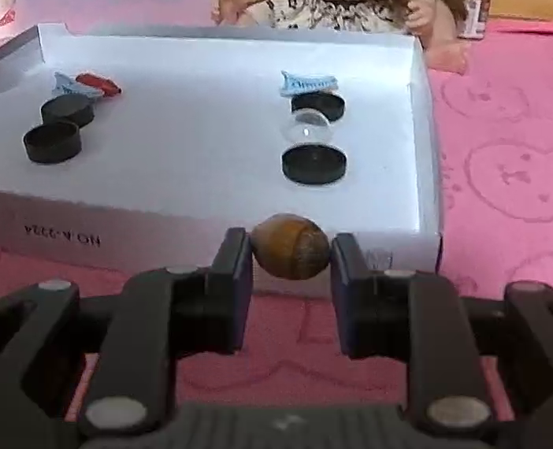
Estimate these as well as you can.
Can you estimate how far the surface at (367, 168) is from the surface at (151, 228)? As the crow flies, the surface at (151, 228) to the surface at (367, 168) is 0.131 m.
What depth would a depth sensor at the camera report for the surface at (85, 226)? The camera sees the surface at (85, 226) at a depth of 0.232 m.
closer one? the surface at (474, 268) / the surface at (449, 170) When the surface at (474, 268) and the surface at (449, 170) are compared by distance to the camera, the closer is the surface at (474, 268).
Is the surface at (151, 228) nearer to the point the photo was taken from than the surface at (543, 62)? yep
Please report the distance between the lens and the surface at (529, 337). The scene depth at the surface at (529, 337) is 0.078 m.
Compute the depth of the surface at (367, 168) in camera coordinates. From where the picture was taken, the surface at (367, 168) is about 0.308 m away.
